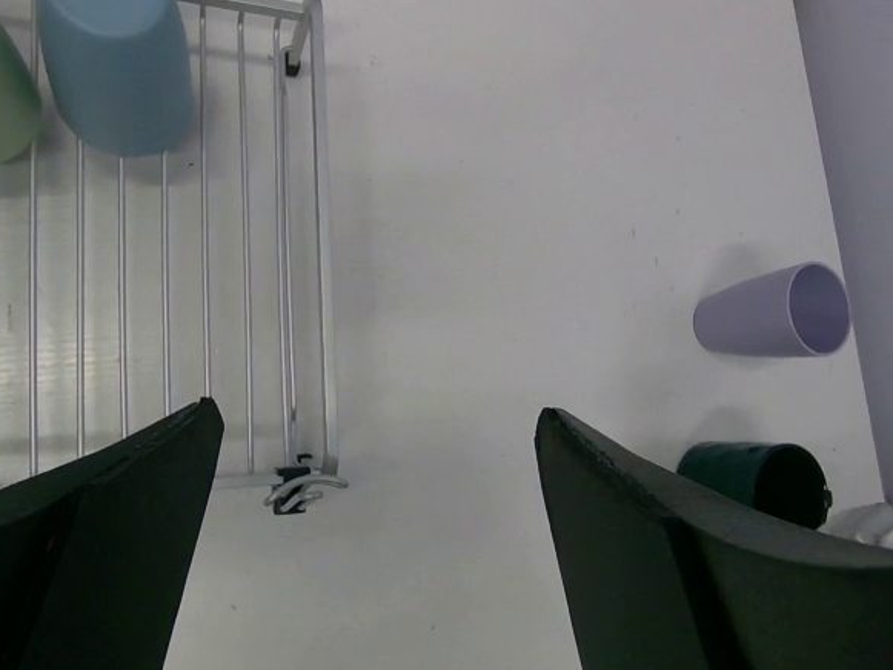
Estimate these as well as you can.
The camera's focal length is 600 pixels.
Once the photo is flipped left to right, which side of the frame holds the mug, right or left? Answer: left
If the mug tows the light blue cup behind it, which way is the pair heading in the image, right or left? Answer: right
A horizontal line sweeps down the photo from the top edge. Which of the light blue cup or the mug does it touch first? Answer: the light blue cup
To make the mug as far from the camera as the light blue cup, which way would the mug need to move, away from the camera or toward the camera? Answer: toward the camera
